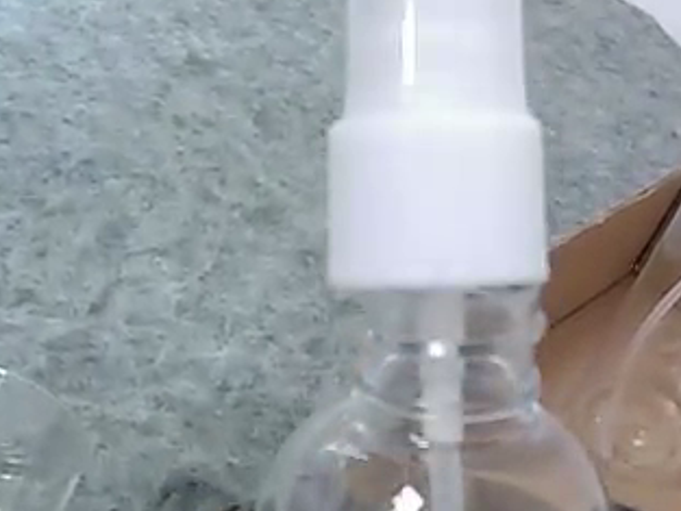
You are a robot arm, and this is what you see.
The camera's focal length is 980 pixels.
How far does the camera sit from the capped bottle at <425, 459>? around 10.5 cm
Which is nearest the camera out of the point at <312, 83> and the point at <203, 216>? the point at <203, 216>
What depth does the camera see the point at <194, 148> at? around 33.6 cm
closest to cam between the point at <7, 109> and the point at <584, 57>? the point at <7, 109>
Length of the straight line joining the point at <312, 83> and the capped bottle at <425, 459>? around 28.8 cm
